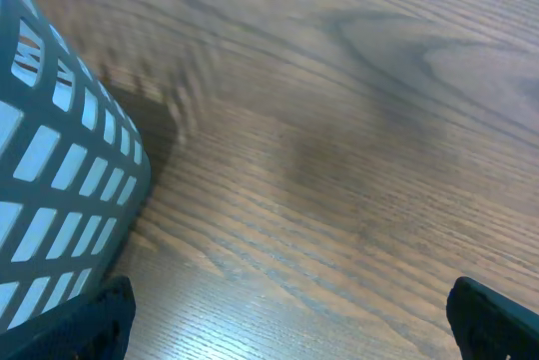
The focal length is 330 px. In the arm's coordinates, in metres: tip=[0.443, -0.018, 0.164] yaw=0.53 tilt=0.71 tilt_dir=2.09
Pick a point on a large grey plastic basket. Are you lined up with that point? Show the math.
Large grey plastic basket: pixel (37, 171)
Where the gripper would land if lowered straight down: (284, 276)
Offset right in the image ~ -0.107 m
Offset up in the image ~ 0.047 m
Image right, in the arm's axes = (cos(yaw), sin(yaw)) = (cos(0.53), sin(0.53)) = (0.863, 0.506)
Image up, in the arm's axes = (-sin(yaw), cos(yaw)) = (-0.506, 0.863)
Move = offset right * image right + offset up * image up = -0.107 * (0.863, 0.506) + 0.047 * (-0.506, 0.863) = (-0.116, -0.014) m
Target = tip + move = (0.443, -0.018) + (-0.116, -0.014) = (0.327, -0.032) m
Length of the move = sqrt((-0.116)**2 + (-0.014)**2) = 0.117 m
Lined up (within 0.02 m)? 0.117 >= 0.02, so no
